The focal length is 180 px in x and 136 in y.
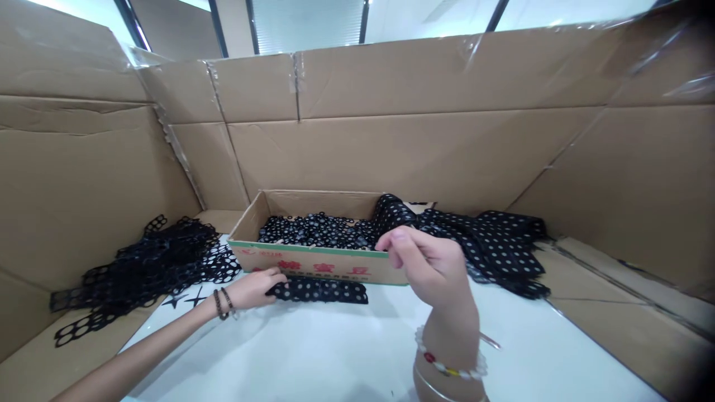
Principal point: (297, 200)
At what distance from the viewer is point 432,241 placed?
161mm

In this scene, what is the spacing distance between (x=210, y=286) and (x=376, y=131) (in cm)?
69.3

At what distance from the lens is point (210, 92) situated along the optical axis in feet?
1.54

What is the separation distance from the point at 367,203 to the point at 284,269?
1.216 feet

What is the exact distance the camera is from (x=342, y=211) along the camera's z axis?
62.4cm

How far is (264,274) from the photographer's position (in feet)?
1.14

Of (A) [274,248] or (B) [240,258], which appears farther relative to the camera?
(B) [240,258]

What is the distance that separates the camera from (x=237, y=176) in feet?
2.10

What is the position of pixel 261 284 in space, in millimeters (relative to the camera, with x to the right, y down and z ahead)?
(-65, 202, 318)

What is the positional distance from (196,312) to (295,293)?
0.599 feet

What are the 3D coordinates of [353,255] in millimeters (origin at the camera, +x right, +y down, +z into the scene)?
(108, 143, 343)

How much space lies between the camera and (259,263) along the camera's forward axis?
41.9 centimetres

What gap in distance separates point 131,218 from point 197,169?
0.29 metres

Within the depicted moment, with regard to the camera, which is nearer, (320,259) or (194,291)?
(320,259)

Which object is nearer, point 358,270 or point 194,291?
point 358,270

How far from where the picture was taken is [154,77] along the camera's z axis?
0.45 metres

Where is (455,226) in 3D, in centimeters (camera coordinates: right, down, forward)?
(47.3, 10.3, 52.9)

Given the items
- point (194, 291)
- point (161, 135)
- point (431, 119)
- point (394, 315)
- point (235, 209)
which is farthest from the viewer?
point (235, 209)

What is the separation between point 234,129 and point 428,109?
21.07 inches

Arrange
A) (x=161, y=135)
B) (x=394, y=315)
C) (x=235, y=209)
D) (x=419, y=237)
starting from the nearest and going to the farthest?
(x=419, y=237)
(x=394, y=315)
(x=161, y=135)
(x=235, y=209)

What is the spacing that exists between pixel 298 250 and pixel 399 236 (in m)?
0.23

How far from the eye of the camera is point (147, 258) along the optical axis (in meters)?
0.49

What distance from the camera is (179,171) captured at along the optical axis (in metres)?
0.61
